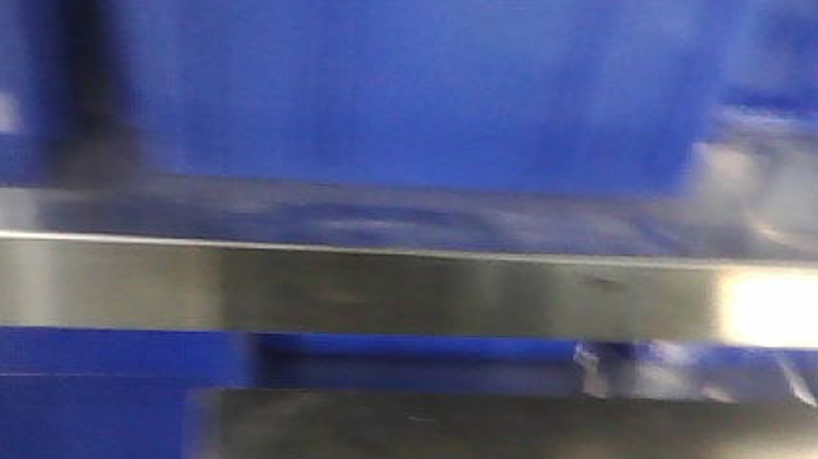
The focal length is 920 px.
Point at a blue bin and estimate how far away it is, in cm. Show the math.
Pixel: (471, 54)
Edge pixels: (122, 56), (737, 56)
Size in pixels = 737 − 122 = 615 px
Physical size ≈ 28.9 cm
Distance from the camera = focal length × physical size ÷ size in pixels = 920 × 28.9 ÷ 615 = 43.2 cm
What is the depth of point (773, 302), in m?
0.505
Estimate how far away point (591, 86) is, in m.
0.449
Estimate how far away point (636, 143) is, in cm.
47.5
